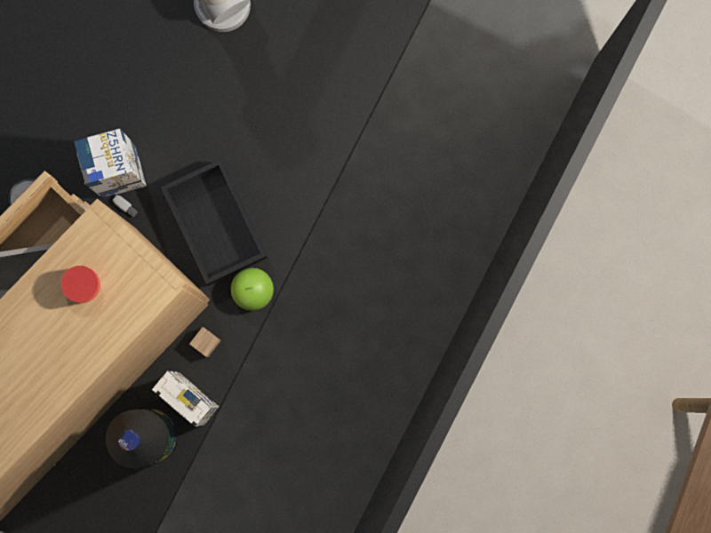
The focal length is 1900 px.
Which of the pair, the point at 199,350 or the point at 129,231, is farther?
the point at 199,350

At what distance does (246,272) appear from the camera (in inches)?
120.54

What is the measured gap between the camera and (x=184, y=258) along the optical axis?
10.222 ft

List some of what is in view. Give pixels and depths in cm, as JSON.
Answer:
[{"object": "bottle", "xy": [141, 437], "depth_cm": 281.3}, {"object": "box", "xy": [185, 398], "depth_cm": 291.7}]

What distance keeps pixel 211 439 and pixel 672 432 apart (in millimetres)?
909

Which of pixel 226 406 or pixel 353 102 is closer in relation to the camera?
pixel 353 102

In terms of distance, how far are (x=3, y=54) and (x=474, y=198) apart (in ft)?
3.47

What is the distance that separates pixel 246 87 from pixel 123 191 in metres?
0.27

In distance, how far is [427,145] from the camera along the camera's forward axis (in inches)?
148.96

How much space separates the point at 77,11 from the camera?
10.315 feet

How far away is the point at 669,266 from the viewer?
3767mm

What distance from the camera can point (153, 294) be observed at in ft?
8.71

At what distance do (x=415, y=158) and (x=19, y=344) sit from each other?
4.314 ft

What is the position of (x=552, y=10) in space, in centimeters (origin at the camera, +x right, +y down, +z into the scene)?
(39.4, -51.3, 380.2)

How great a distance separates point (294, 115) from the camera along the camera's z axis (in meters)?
3.13

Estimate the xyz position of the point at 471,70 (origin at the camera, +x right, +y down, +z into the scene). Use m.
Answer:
(0.231, -0.391, 3.794)

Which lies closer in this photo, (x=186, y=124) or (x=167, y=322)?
(x=167, y=322)

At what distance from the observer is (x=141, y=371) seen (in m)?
3.08
